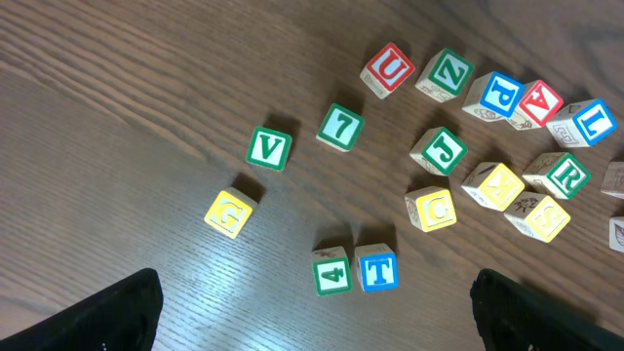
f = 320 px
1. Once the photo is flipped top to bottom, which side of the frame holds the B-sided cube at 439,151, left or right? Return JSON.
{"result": "right"}
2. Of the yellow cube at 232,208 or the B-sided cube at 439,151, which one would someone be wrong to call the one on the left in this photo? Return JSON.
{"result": "the B-sided cube"}
